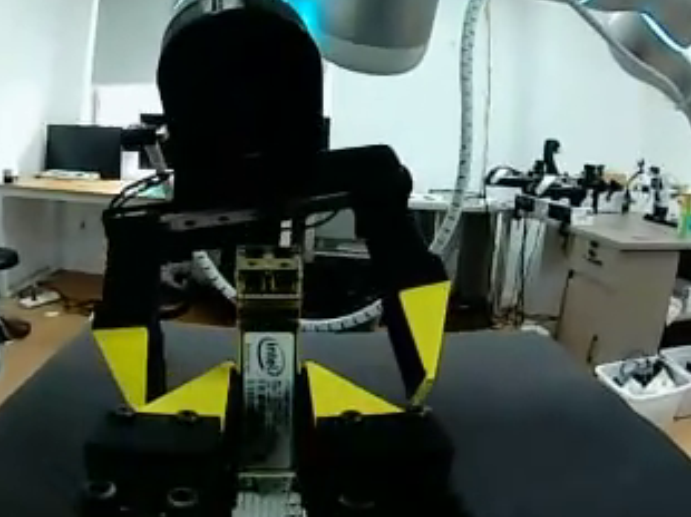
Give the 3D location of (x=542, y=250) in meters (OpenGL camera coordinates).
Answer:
(1.035, 0.013, -2.308)

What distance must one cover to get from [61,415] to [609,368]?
6.620 ft

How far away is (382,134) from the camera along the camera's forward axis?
294.2cm

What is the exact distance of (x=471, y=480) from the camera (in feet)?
1.217

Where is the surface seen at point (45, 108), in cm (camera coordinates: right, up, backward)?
(-202.3, 98.6, -259.3)

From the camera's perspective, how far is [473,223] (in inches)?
113.46

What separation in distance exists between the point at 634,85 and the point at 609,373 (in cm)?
235.5

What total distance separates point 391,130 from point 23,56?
2.439m

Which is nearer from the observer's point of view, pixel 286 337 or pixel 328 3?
pixel 286 337

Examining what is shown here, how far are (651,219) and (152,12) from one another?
3.517m

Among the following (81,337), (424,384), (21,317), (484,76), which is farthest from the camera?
(484,76)

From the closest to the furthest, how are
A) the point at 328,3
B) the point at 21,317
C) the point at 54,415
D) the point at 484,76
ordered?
the point at 328,3 → the point at 54,415 → the point at 21,317 → the point at 484,76

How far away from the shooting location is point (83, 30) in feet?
8.549

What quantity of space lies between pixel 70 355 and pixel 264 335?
505 mm

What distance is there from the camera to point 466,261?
2.949m

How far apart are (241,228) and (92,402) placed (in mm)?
342

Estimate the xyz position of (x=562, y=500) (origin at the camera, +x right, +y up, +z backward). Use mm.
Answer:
(192, -210, -334)

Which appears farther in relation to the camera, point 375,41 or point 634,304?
point 634,304

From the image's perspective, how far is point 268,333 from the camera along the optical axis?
0.358 ft

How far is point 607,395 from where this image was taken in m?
0.507

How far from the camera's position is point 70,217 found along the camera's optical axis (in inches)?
112.89

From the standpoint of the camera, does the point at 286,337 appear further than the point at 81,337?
No

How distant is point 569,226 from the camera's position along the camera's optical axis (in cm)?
199.2
